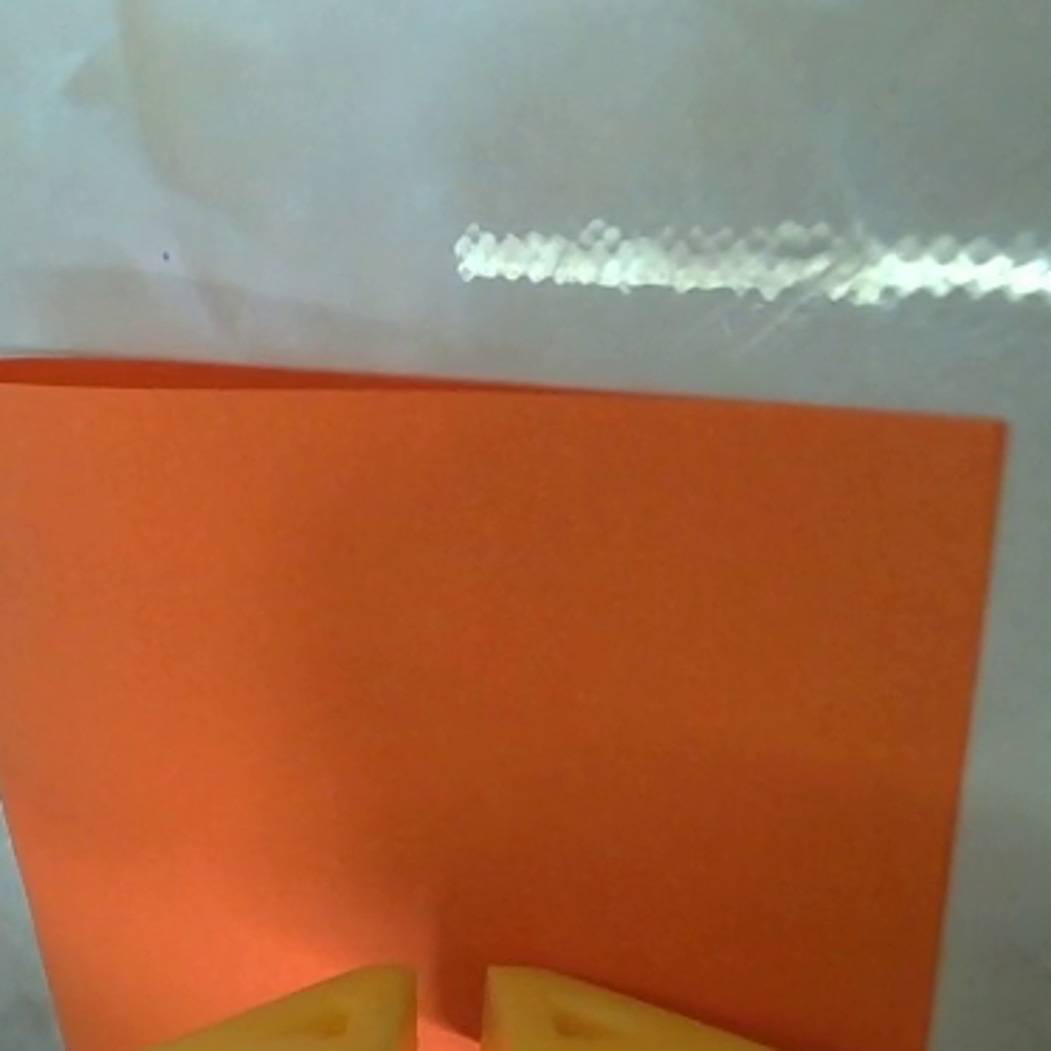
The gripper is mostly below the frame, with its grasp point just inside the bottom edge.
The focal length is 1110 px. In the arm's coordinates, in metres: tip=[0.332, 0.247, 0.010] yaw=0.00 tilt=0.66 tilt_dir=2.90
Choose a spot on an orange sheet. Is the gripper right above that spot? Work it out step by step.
Orange sheet: at (440, 677)
Spot straight below the gripper: (475, 1002)
Offset right in the picture ≈ -0.002 m
Offset up in the picture ≈ 0.030 m
Picture right, in the arm's axes = (cos(yaw), sin(yaw)) = (cos(0.00), sin(0.00)) = (1.000, 0.000)
Picture up, in the arm's axes = (-sin(yaw), cos(yaw)) = (0.000, 1.000)
Move = offset right · picture right + offset up · picture up = -0.002 · (1.000, 0.000) + 0.030 · (0.000, 1.000) = (-0.002, 0.030) m
New position = tip + move = (0.332, 0.247) + (-0.002, 0.030) = (0.330, 0.277) m
Distance to move = √((-0.002)² + 0.030²) = 0.030 m
Lined up (within 0.02 m)? 0.030 ≥ 0.02, so no
